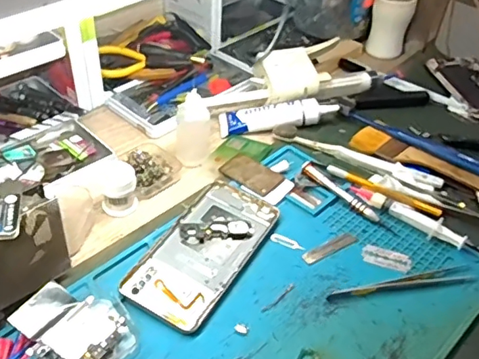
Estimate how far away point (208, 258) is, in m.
0.463
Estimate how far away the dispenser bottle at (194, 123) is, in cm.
55.9
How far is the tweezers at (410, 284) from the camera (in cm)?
44.1
